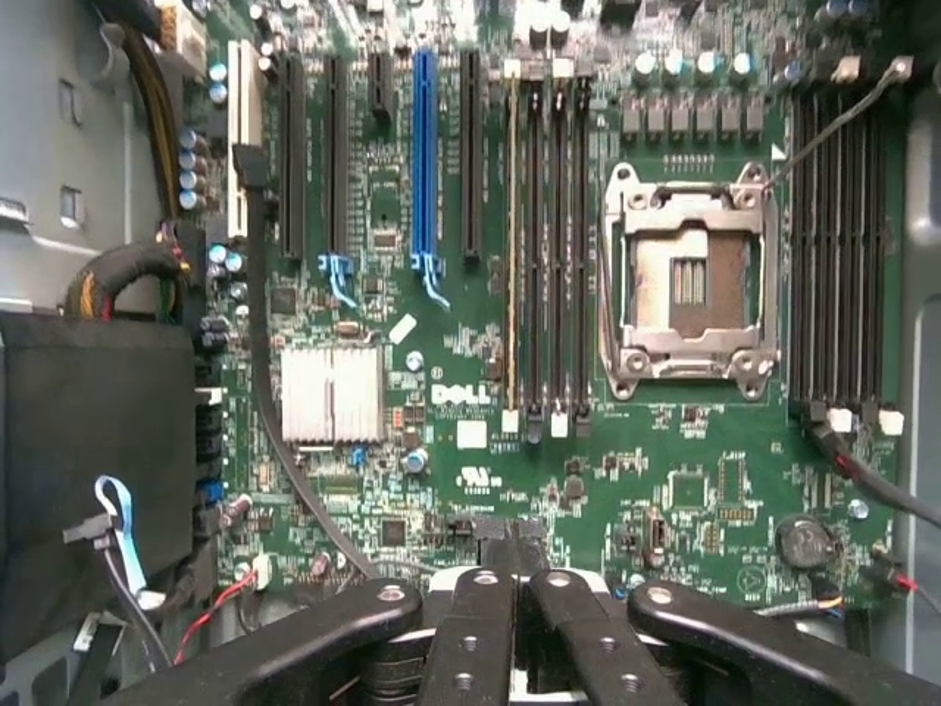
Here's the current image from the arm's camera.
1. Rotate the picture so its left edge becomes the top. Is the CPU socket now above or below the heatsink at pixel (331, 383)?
below
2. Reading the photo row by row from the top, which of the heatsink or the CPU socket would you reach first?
the CPU socket
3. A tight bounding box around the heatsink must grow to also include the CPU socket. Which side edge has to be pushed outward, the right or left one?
right
